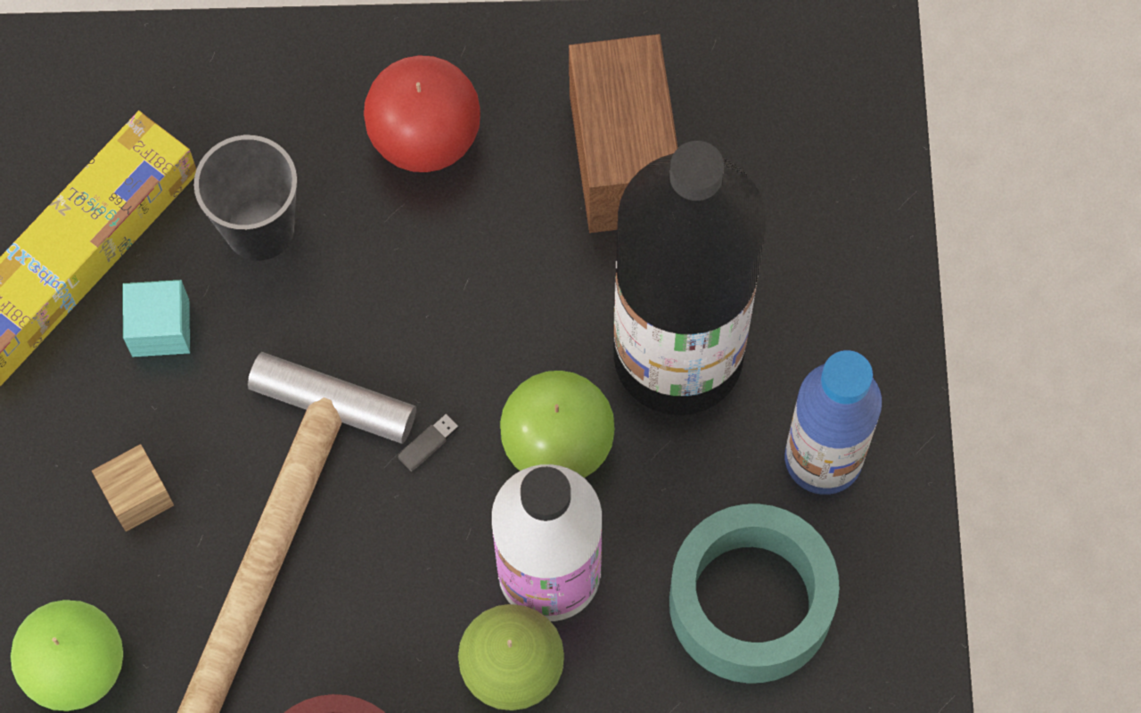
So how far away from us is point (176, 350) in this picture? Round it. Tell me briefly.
1.7 metres.
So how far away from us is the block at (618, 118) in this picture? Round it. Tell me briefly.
1.7 metres.
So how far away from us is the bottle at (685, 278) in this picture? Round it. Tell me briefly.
1.5 metres.
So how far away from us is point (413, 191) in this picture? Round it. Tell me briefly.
1.8 metres.
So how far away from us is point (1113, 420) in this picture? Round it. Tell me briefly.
2.6 metres.
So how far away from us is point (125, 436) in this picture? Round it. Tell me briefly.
1.7 metres.
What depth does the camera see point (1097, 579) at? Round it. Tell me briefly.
2.6 metres from the camera.
